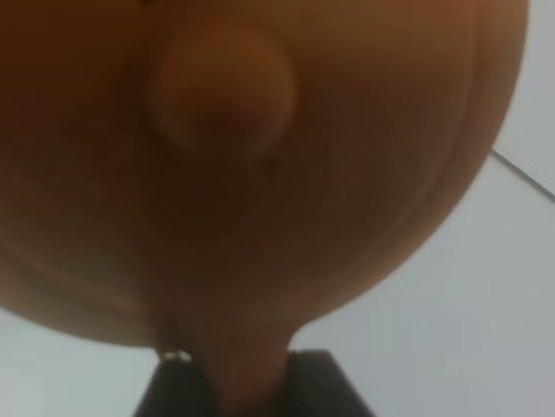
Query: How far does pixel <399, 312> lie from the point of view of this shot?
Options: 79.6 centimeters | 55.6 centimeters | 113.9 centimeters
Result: 55.6 centimeters
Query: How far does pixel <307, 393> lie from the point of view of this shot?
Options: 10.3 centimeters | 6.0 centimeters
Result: 10.3 centimeters
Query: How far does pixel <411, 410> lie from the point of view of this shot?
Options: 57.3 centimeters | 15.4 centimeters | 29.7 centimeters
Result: 57.3 centimeters
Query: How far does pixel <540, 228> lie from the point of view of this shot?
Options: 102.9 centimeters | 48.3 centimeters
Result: 48.3 centimeters
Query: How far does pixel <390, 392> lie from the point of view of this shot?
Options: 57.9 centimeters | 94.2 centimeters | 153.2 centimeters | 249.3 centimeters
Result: 57.9 centimeters
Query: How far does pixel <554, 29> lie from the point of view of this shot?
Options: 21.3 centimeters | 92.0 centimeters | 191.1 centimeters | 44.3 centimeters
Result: 44.3 centimeters
